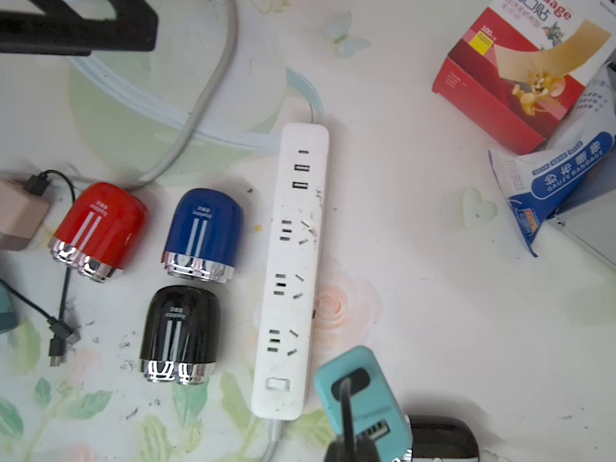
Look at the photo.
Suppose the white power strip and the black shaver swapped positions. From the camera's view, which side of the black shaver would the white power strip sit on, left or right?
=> right
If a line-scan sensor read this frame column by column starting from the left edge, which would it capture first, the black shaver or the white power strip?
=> the white power strip
